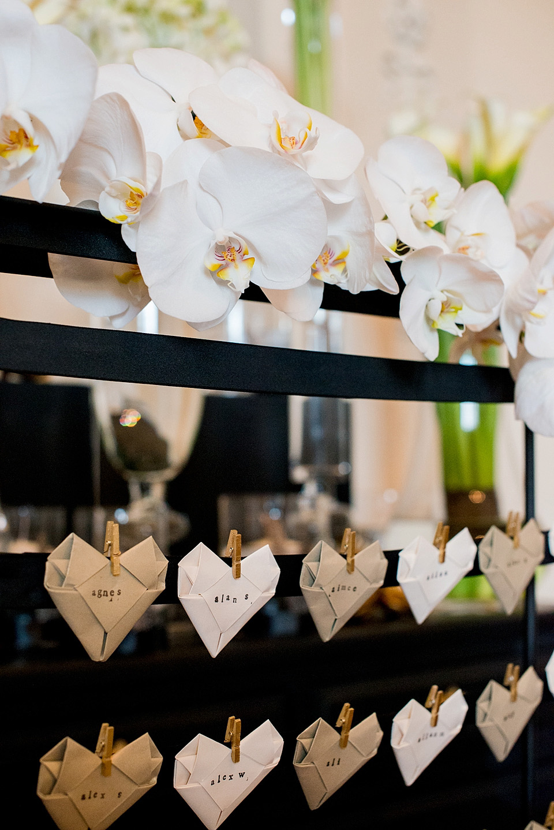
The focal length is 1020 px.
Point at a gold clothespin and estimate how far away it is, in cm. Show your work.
Pixel: (113, 546)
Opposite edges: (110, 521), (115, 575)
Span in the image = √((115 - 110)² + (575 - 521)²) = 54 px
Real span ≈ 2.7 cm
Distance = focal length × real span / span in the image = 1020 × 2.7 / 54 = 51.0 cm
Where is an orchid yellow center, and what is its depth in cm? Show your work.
Pixel: (231, 261)
Opposite edges: (217, 232), (244, 290)
Span in the image = √((244 - 217)² + (290 - 232)²) = 64 px
Real span ≈ 3.2 cm
Distance = focal length × real span / span in the image = 1020 × 3.2 / 64 = 51.0 cm
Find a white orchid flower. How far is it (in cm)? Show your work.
Pixel: (228, 230)
Opposite edges: (145, 281), (309, 178)
Span in the image = √((309 - 145)² + (281 - 178)²) = 194 px
Real span ≈ 9.7 cm
Distance = focal length × real span / span in the image = 1020 × 9.7 / 194 = 51.0 cm
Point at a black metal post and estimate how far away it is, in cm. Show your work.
Pixel: (528, 636)
Opposite edges: (525, 822), (528, 430)
Span in the image = √((528 - 525)² + (822 - 430)²) = 392 px
Real span ≈ 26.8 cm
Distance = focal length × real span / span in the image = 1020 × 26.8 / 392 = 69.7 cm
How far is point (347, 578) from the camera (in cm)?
58.2
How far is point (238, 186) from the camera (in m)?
0.503
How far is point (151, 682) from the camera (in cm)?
85.0
